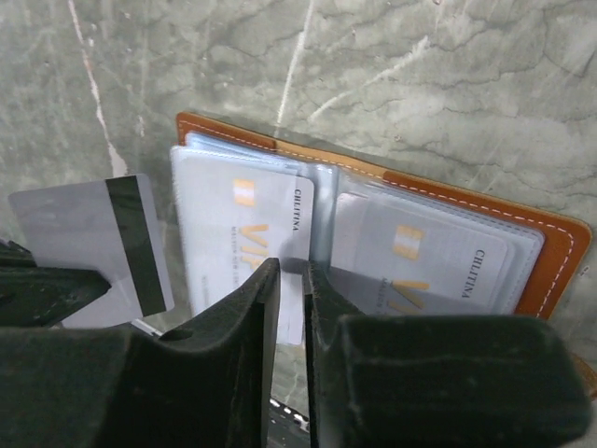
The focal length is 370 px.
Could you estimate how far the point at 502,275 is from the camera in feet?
0.362

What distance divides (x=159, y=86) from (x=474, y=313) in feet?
0.525

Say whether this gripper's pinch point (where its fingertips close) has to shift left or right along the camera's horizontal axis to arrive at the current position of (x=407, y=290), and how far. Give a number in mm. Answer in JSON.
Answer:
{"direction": "right", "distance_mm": 39}

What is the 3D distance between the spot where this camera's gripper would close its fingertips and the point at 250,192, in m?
0.034

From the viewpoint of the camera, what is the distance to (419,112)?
0.109 meters

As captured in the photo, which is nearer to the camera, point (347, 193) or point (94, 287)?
point (347, 193)

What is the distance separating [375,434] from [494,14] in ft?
0.328

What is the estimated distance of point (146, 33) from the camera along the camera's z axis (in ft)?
0.518

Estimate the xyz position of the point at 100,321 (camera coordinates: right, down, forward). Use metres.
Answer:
(-0.107, 0.052, 0.189)

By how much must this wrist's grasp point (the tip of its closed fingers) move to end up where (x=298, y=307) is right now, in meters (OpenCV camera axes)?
(0.000, 0.021, 0.014)

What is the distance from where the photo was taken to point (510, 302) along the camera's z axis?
4.46 inches

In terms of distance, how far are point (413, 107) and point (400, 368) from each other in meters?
0.094

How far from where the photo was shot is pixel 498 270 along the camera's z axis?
11.0 centimetres

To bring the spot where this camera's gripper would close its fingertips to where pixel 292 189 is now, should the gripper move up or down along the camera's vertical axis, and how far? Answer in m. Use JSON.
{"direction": "up", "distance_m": 0.029}

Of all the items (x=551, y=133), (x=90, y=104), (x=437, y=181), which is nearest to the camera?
(x=551, y=133)

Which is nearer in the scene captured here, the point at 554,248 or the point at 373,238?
the point at 554,248

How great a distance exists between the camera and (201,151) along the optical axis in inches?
5.54

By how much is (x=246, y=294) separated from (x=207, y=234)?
0.061m

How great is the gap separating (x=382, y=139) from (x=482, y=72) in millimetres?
34

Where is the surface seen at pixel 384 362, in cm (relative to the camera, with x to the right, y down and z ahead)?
(0.7, 1.2, 3.2)

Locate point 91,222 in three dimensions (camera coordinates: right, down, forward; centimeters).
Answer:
(-9.6, 0.1, 16.3)

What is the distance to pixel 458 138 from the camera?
0.106 metres

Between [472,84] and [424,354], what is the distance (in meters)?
0.089

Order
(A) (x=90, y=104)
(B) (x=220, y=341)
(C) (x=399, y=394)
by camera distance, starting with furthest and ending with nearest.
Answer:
(A) (x=90, y=104) > (B) (x=220, y=341) > (C) (x=399, y=394)

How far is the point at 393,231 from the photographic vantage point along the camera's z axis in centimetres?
12.1

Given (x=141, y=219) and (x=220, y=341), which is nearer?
(x=220, y=341)

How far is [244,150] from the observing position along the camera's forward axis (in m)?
0.142
